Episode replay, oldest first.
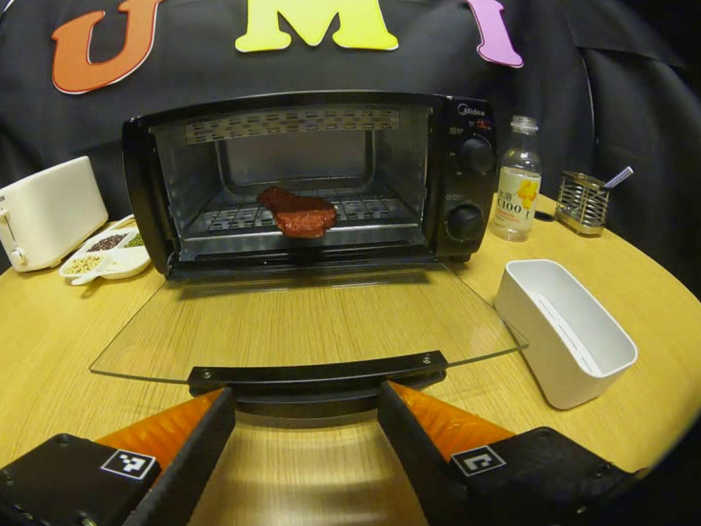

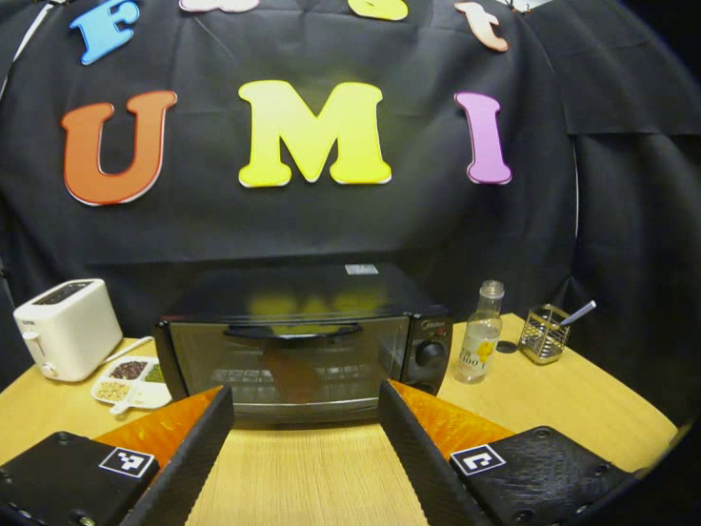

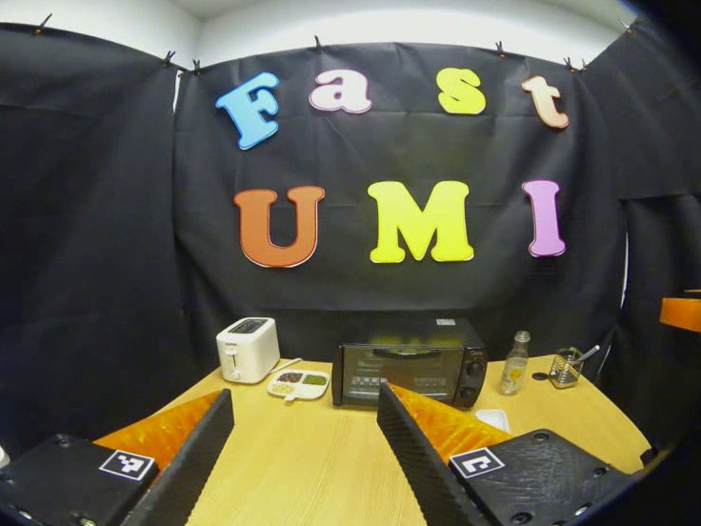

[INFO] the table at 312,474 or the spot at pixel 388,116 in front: the table at 312,474
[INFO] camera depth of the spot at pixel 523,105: 85.4 cm
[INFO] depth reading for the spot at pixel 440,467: 7.1 cm
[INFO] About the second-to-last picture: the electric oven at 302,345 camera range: 29.9 cm
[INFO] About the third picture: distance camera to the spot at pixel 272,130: 97.8 cm
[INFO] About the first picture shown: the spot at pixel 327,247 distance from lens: 28.5 cm
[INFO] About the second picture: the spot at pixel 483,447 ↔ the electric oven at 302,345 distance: 24.6 cm
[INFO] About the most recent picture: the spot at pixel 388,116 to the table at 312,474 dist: 115.5 cm
